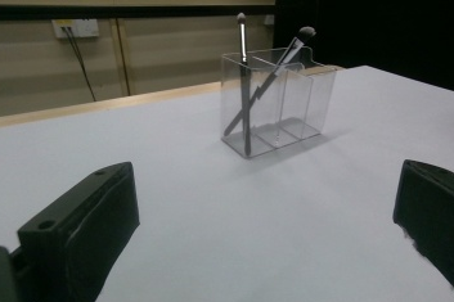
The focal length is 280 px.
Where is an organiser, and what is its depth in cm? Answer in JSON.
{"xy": [274, 97], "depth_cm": 28.4}
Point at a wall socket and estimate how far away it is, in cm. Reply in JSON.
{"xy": [84, 27], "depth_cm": 119.9}
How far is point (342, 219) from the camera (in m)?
0.238
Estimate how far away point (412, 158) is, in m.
0.327
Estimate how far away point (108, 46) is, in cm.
130.9
